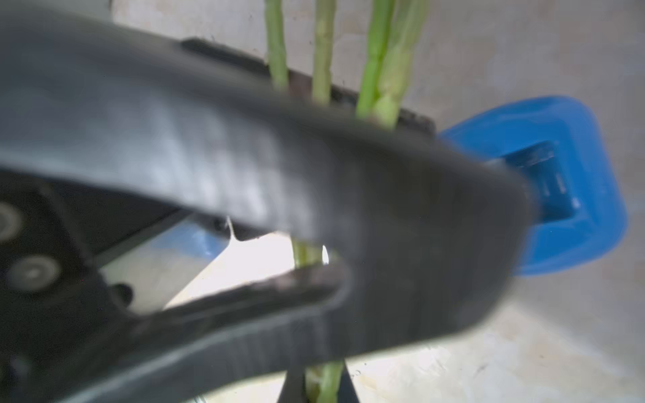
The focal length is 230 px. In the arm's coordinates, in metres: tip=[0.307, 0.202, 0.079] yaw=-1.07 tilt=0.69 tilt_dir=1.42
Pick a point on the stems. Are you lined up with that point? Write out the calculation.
Stems: pixel (324, 380)
Going straight down, the gripper lands at: (375, 284)
Offset right in the image ≈ 0.016 m, ignoring height (the point only appears left of the landing spot because of the viewpoint)
Offset up in the image ≈ 0.005 m, ignoring height (the point only appears below the landing spot because of the viewpoint)
Image right, in the arm's axes = (cos(yaw), sin(yaw)) = (cos(-1.07), sin(-1.07)) = (0.480, -0.877)
Image up, in the arm's axes = (-sin(yaw), cos(yaw)) = (0.877, 0.480)
Move = offset right × image right + offset up × image up = 0.016 × (0.480, -0.877) + 0.005 × (0.877, 0.480) = (0.012, -0.012) m
New position = tip + move = (0.307, 0.202) + (0.012, -0.012) = (0.319, 0.190) m
Length of the move = √(0.012² + (-0.012)²) = 0.017 m
Lined up (within 0.02 m)? 0.017 < 0.02, so yes
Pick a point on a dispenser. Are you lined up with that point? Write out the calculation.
Dispenser: pixel (575, 196)
Going straight down, the gripper lands at: (375, 284)
Offset right in the image ≈ 0.076 m
Offset up in the image ≈ 0.056 m
Image right, in the arm's axes = (cos(yaw), sin(yaw)) = (cos(-1.07), sin(-1.07)) = (0.480, -0.877)
Image up, in the arm's axes = (-sin(yaw), cos(yaw)) = (0.877, 0.480)
Move = offset right × image right + offset up × image up = 0.076 × (0.480, -0.877) + 0.056 × (0.877, 0.480) = (0.086, -0.040) m
New position = tip + move = (0.307, 0.202) + (0.086, -0.040) = (0.393, 0.162) m
Length of the move = √(0.086² + (-0.040)²) = 0.095 m
Lined up (within 0.02 m)? 0.095 ≥ 0.02, so no
